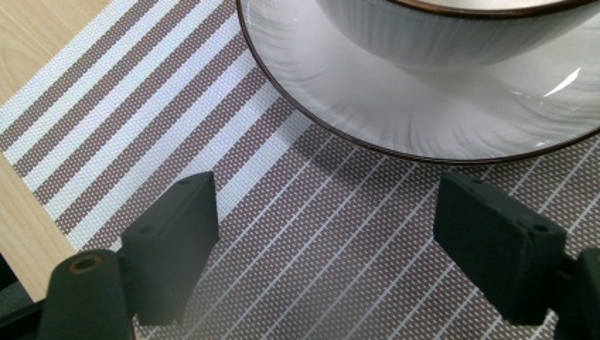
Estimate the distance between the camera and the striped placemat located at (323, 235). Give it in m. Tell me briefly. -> About 0.140 m from the camera.
